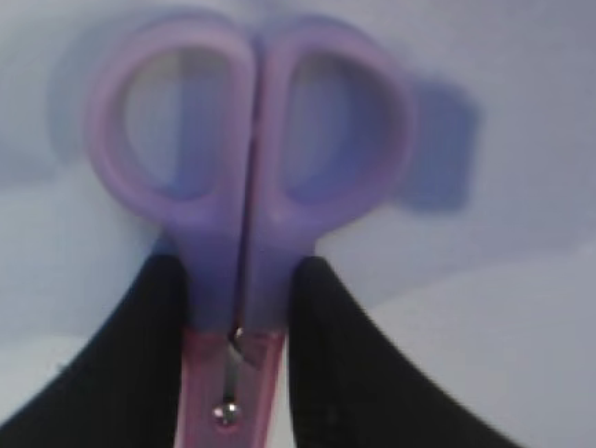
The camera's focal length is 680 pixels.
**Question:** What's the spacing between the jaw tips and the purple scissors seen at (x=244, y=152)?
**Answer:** roughly 3.0 centimeters

